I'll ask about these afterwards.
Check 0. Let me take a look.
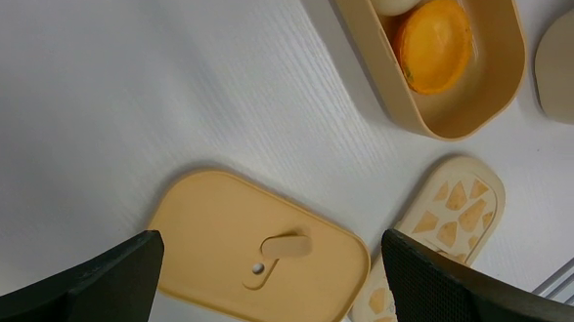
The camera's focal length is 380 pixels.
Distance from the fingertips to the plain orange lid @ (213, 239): 13.7 cm.
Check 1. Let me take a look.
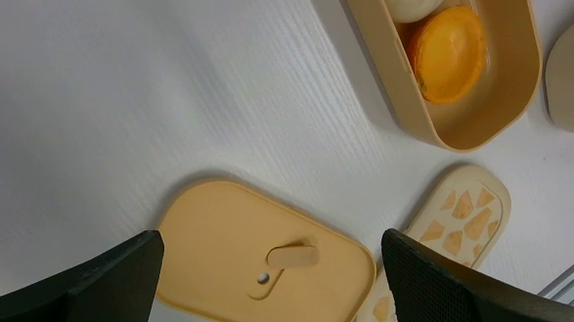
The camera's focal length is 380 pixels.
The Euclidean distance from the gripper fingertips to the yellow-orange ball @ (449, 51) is 20.3 cm.
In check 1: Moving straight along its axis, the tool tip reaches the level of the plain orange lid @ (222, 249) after 6.2 cm.
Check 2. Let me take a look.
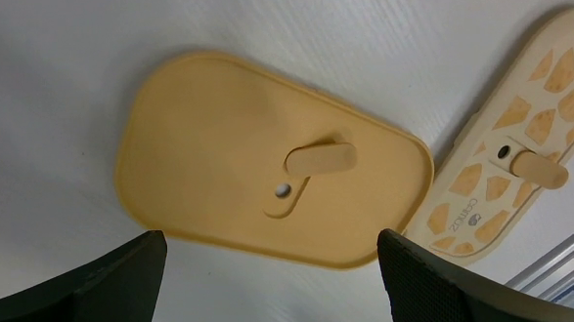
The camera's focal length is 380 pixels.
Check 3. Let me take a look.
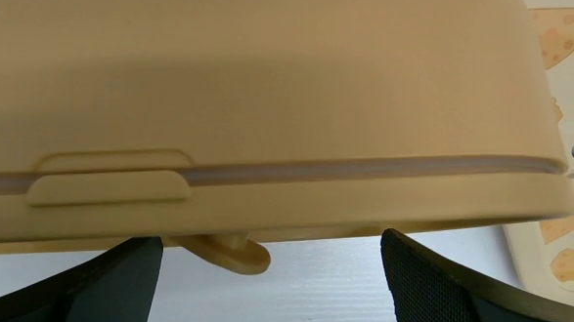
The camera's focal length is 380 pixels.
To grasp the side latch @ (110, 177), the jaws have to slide left.
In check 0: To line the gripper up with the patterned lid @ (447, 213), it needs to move 16.1 cm right.
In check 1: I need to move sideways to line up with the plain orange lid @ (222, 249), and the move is 3.3 cm left.
